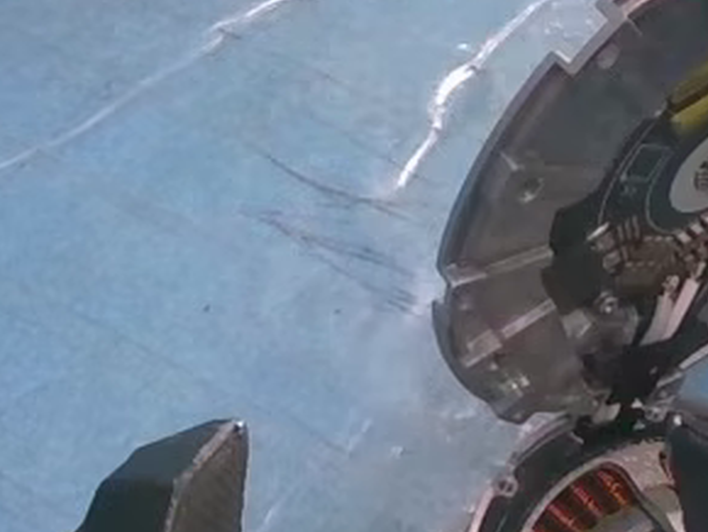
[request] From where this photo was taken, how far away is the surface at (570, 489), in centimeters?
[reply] 15.2cm
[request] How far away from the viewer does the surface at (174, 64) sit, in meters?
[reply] 0.273m
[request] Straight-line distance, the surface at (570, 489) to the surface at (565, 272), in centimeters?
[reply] 4.0cm
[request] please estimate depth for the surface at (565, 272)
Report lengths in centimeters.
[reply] 13.4cm
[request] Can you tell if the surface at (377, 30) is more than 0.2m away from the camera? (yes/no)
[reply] yes
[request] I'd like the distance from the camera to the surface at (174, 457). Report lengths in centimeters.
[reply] 8.8cm
